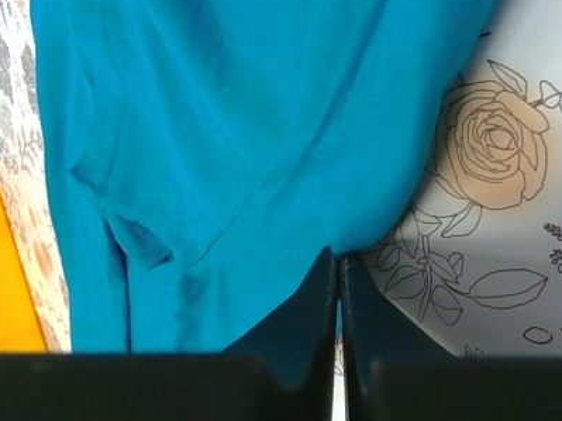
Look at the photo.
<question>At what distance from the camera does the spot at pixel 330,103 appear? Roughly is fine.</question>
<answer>Seen from the camera, the spot at pixel 330,103 lies at a depth of 13 cm.</answer>
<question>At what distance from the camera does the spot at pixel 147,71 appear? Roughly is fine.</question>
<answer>Seen from the camera, the spot at pixel 147,71 lies at a depth of 20 cm.</answer>
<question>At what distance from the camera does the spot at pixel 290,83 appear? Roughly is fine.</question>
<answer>Seen from the camera, the spot at pixel 290,83 lies at a depth of 15 cm.</answer>
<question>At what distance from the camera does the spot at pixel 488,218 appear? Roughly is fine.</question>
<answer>Seen from the camera, the spot at pixel 488,218 lies at a depth of 11 cm.</answer>
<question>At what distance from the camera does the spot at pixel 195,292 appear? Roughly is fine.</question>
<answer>Seen from the camera, the spot at pixel 195,292 lies at a depth of 23 cm.</answer>
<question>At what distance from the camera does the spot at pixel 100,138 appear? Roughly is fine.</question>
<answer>Seen from the camera, the spot at pixel 100,138 lies at a depth of 24 cm.</answer>
